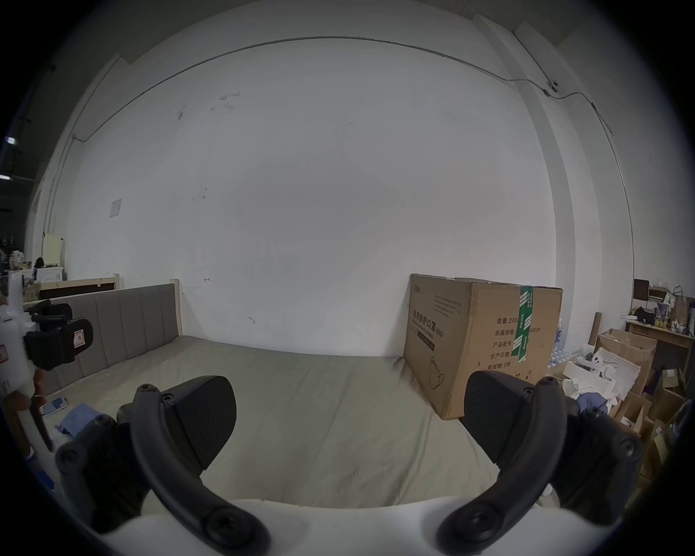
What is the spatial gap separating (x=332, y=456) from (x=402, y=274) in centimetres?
97.0

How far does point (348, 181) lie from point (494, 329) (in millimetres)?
1050

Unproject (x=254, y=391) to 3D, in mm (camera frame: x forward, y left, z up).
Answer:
(693, 370, -452)

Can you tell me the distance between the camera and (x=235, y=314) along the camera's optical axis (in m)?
1.150

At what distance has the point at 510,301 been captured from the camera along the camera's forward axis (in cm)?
54.6

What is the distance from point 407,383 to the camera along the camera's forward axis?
854 millimetres

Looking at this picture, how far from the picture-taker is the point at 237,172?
1.103 metres

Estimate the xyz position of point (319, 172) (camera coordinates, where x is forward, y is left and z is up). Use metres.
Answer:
(1.119, 0.167, 0.632)

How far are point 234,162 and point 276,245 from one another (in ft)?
2.196

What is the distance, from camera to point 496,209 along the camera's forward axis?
3.765ft

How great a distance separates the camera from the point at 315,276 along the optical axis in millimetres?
1155

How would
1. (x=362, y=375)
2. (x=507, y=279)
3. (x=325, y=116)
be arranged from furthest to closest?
(x=507, y=279) → (x=325, y=116) → (x=362, y=375)

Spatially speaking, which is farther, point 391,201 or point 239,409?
point 391,201

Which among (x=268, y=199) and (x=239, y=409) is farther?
(x=268, y=199)

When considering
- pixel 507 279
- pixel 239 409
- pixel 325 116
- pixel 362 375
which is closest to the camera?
pixel 239 409

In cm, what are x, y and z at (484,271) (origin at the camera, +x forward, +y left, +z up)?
(117.6, -91.6, 4.5)

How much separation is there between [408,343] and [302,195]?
106.1 cm

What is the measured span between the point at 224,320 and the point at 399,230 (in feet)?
3.965

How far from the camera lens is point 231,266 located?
3.726 ft

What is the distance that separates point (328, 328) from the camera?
46.10 inches

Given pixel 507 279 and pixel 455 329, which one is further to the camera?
pixel 507 279

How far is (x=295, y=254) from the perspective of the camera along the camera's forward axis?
114.5 centimetres

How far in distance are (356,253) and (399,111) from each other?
1.068 metres
